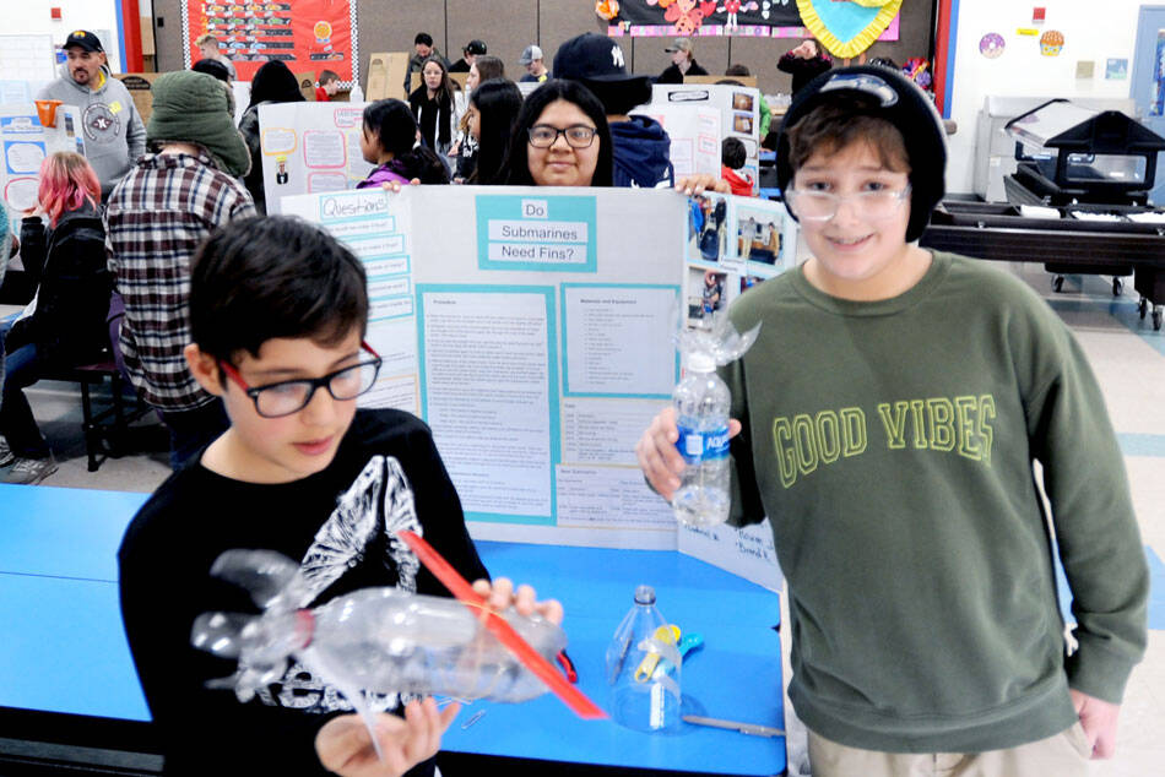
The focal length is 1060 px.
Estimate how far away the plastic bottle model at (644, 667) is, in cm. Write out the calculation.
Edge pixels: (643, 584), (643, 731)
True span ≈ 25.9 cm
Span in the image = 731 − 584 = 147 px
Depth = focal length × true span ÷ span in the image = 1060 × 25.9 ÷ 147 = 186.8 cm
